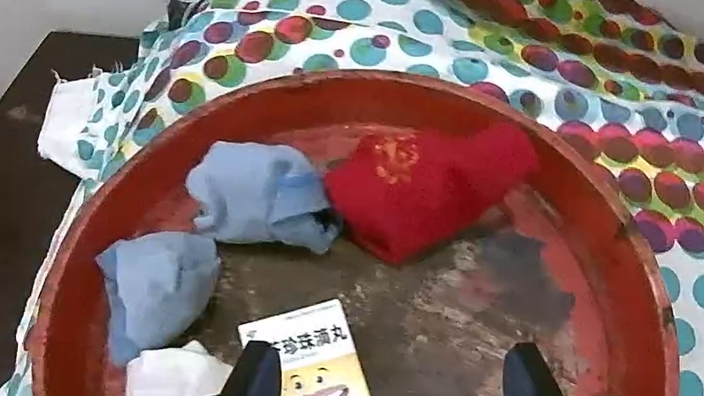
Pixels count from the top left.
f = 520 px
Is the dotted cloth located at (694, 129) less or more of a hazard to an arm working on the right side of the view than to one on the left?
more
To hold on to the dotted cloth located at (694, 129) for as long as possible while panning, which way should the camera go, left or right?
right
